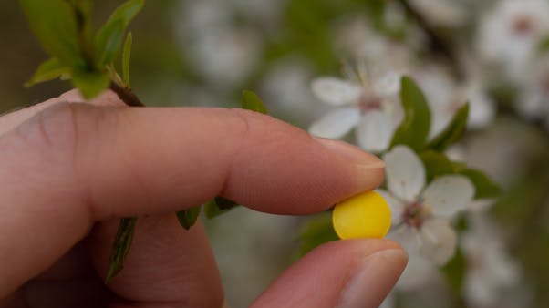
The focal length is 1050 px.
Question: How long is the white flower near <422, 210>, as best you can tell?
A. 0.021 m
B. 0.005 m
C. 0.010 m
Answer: A

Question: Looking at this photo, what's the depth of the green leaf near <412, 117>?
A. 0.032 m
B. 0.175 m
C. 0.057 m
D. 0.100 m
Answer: B

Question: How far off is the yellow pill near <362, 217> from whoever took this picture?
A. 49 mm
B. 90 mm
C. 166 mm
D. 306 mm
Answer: C

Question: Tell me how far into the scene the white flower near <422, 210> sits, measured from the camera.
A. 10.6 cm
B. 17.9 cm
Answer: B

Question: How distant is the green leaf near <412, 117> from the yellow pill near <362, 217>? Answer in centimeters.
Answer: 2.1 cm

